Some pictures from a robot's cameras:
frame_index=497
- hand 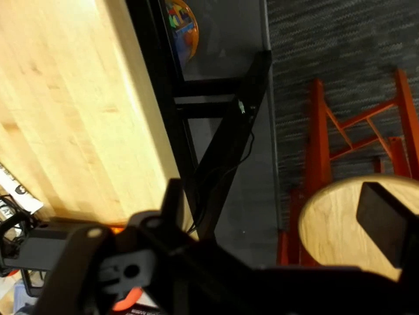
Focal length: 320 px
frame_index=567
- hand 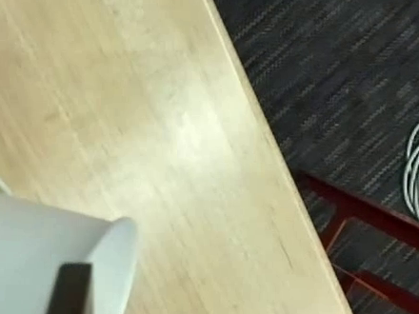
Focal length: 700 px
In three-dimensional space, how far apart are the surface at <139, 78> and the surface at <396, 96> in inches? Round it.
55 inches
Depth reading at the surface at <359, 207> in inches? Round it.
Approximately 54 inches.
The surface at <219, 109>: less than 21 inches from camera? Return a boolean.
true
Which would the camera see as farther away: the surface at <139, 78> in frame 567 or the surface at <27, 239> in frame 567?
That would be the surface at <139, 78> in frame 567.
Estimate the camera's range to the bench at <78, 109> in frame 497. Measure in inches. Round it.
About 14 inches from the camera.
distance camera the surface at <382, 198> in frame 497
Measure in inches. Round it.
Its depth is about 5 inches.
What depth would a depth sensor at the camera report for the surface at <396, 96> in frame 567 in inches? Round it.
Estimated at 65 inches.
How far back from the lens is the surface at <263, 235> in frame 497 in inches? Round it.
74 inches, roughly.
